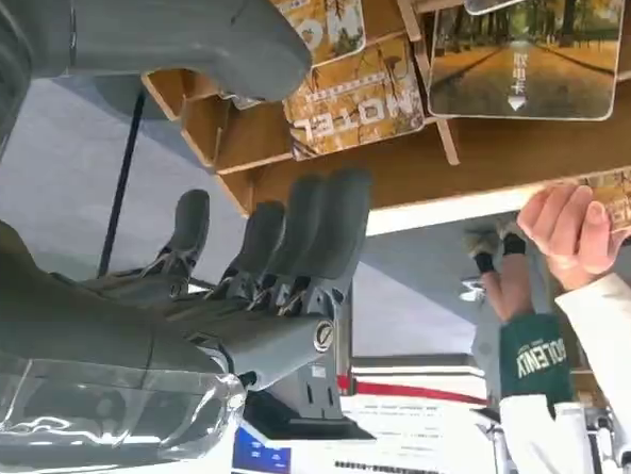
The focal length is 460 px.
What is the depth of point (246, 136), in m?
0.20
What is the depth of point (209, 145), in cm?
20.7
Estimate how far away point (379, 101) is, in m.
0.17
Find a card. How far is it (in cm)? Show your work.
Location: (522, 59)
Edge pixels: (433, 42), (618, 46)
Apparent size = √((618 − 433)² + (46 − 42)²) = 185 px
Actual size ≈ 5.4 cm
Depth = focal length × actual size ÷ apparent size = 460 × 5.4 ÷ 185 = 13.4 cm
